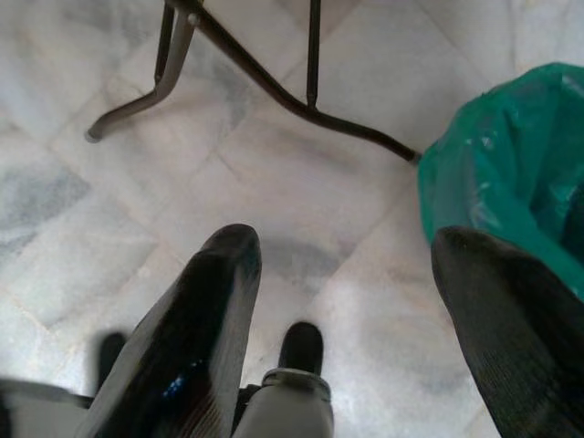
delta depth the spot at (519, 64) vs the spot at (423, 375)? Report lengths in millimetres. 116 millimetres.
Report the point-to-point distance between the spot at (519, 64) and the spot at (423, 375). Report lengths in millimetres. 621 millimetres.
Estimate depth: the spot at (367, 66). Report lengths in millimetres. 722 millimetres.
depth from camera for the spot at (363, 160)
Report lengths in millimetres. 681 millimetres.
What's the distance from my viewpoint to the spot at (93, 305)? Report lengths in millimetres. 649 millimetres.
Give the depth of the spot at (499, 272) relative to the camera. Report lengths in millimetres. 70 millimetres.
Any idea how far the spot at (367, 66) is from the spot at (499, 272)? Report lengths in millimetres. 728 millimetres.
What distance separates the spot at (371, 388) from the camera? Report lengths in millimetres. 608 millimetres.
